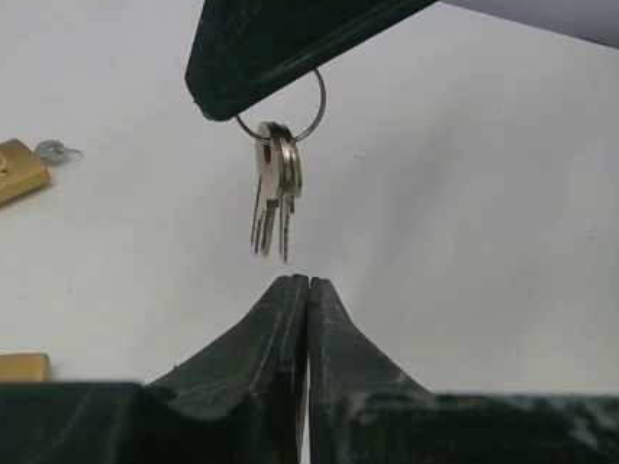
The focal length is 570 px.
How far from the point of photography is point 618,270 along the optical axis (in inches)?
13.38

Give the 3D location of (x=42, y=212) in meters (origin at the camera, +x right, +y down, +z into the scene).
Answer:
(-0.159, -0.012, 0.342)

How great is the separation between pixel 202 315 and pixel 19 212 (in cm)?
13.6

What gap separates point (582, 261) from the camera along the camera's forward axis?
344 millimetres

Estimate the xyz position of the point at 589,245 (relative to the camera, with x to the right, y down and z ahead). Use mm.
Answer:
(177, 9, 353)

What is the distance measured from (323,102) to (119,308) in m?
0.23

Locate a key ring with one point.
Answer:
(290,121)

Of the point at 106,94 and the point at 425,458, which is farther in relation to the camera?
the point at 106,94

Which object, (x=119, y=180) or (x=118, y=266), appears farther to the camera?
(x=119, y=180)

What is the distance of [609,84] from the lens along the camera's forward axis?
502 millimetres

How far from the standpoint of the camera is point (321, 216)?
0.35 metres

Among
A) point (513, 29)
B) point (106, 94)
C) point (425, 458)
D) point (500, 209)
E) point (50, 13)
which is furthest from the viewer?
point (513, 29)

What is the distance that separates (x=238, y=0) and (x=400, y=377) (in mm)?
81

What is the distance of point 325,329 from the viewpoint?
10.3cm

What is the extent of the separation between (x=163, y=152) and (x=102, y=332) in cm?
14.6

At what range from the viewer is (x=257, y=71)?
12.1cm

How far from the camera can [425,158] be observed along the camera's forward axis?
404 mm

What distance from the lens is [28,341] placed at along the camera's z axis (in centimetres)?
28.0
